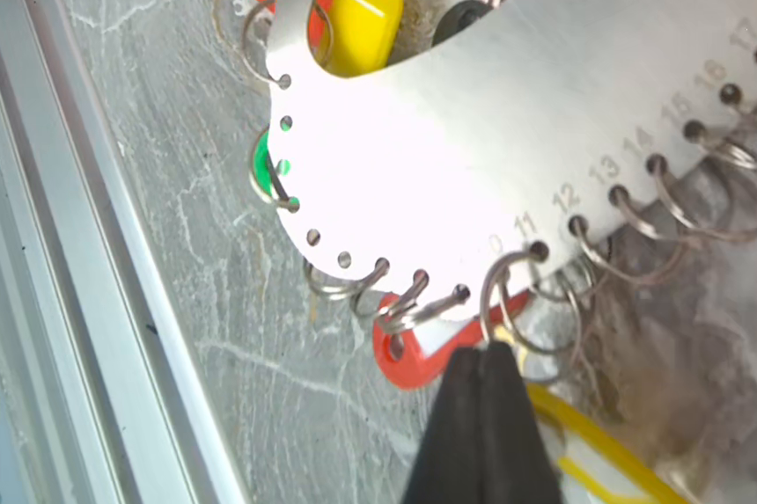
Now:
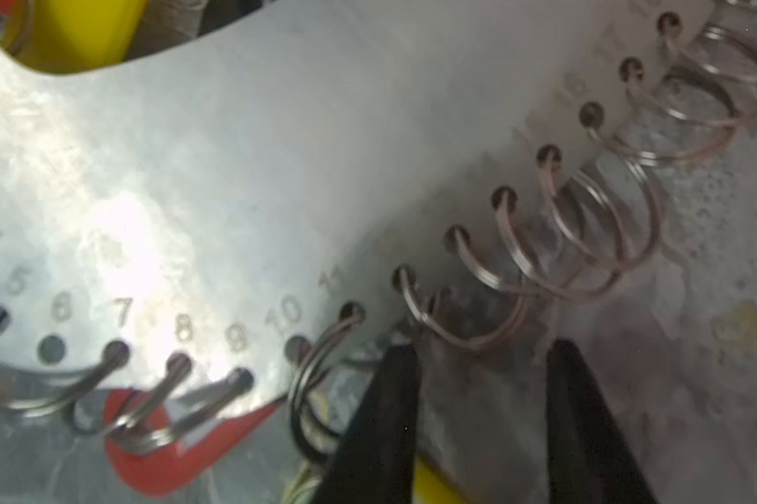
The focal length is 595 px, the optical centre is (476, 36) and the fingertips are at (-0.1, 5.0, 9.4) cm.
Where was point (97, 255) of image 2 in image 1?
[371, 197]
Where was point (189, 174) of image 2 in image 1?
[426, 142]
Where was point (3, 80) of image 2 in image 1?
[318, 82]
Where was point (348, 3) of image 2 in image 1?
[530, 17]
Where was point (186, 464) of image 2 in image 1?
[426, 368]
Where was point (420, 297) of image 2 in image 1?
[591, 242]
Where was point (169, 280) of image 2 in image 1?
[414, 217]
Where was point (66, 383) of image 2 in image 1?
[353, 282]
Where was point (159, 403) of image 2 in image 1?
[407, 302]
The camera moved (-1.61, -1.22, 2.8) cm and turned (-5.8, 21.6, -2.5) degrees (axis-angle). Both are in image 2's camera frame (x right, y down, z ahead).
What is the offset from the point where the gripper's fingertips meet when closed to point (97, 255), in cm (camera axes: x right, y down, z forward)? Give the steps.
Match in image 1: (371, 197)
Lens distortion: small
With the camera's turn undone = (371, 197) rotated by (5.8, -21.6, 2.5) degrees = (109, 142)
Disparity in y = 142 - 255 = -113 px
Pixels from centre = 142 - 36 = 106 px
Depth = (focal length * move down - pixels from centre * move ahead) / disparity = (595 * (-1.22) - 106 * 2.8) / (-113) = (-725.9 - 296.8) / (-113) = -1022.7 / (-113) = 9.1 cm
Right of the camera ≈ -5.8 cm
Down from the camera ≈ 3.1 cm
Offset = (right, down, depth) - fingertips = (-5.8, 3.1, 9.1) - (-0.1, 5.0, 9.4) = (-5.7, -1.9, -0.3) cm
Between the fingers? no
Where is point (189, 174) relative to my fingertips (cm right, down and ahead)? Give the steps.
Match in image 1: (426, 142)
Lens distortion: small
With the camera's turn undone = (426, 142) rotated by (5.8, -21.6, 2.5) degrees = (179, 81)
Disparity in y = 81 - 174 = -93 px
Pixels from centre = 81 - 36 = 45 px
Depth = (focal length * move down - pixels from centre * move ahead) / disparity = (595 * (-1.22) - 45 * 2.8) / (-93) = (-725.9 - 126) / (-93) = -851.9 / (-93) = 9.2 cm
Right of the camera = (x - centre x) * depth / focal length = (189 - 476) * 9.2 / 595 = -4.4 cm
Down from the camera = (y - centre y) * depth / focal length = (174 - 36) * 9.2 / 595 = 2.1 cm
Offset = (right, down, depth) - fingertips = (-4.4, 2.1, 9.2) - (-0.1, 5.0, 9.4) = (-4.3, -2.9, -0.2) cm
Between the fingers? no
